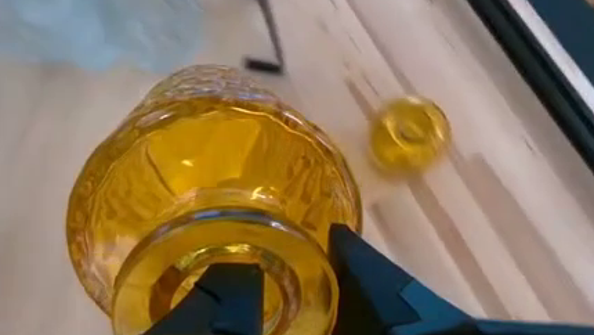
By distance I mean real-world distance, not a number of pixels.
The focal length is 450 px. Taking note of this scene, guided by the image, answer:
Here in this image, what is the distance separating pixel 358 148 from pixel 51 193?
0.269 metres

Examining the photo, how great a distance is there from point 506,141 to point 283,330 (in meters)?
0.392

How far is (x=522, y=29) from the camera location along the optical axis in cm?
42.9

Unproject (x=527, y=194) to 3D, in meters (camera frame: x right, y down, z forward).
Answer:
(0.201, 0.024, 0.417)

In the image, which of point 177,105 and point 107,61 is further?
point 107,61

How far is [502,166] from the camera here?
423 mm

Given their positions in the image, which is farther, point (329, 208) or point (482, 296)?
point (482, 296)

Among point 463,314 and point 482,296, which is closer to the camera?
point 463,314

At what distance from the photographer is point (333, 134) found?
17.27 inches

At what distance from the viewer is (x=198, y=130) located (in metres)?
0.097

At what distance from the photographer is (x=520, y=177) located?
42.0 centimetres

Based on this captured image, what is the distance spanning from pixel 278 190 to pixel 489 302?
1.195 feet

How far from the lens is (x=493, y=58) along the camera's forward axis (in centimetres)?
44.0

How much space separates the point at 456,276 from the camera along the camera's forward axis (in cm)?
40.9

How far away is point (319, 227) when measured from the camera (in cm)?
10.6

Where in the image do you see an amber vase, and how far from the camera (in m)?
(212, 220), 0.081 m

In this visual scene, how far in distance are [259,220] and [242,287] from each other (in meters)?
0.014

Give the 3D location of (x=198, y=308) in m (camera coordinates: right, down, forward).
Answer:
(-0.015, 0.021, 0.065)
